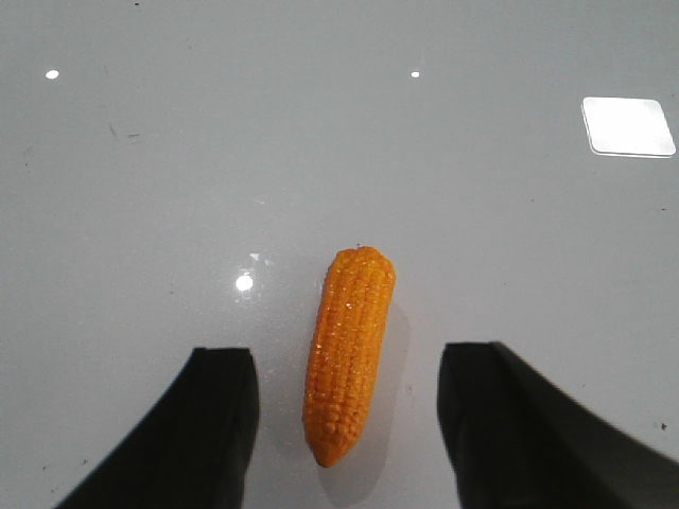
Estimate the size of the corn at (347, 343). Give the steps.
True span ≈ 13.6 cm
Opposite edges: (323, 466), (366, 246)
Span in the image = √((366 - 323)² + (466 - 246)²) = 224 px
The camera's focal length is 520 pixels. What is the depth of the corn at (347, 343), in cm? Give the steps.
Depth = focal length · true span / span in the image = 520 · 13.6 / 224 = 31.6 cm
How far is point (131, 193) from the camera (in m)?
0.434
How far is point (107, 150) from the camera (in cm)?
46.4
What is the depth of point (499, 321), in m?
0.356
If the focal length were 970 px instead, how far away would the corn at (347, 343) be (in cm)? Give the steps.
Depth = focal length · true span / span in the image = 970 · 13.6 / 224 = 58.9 cm
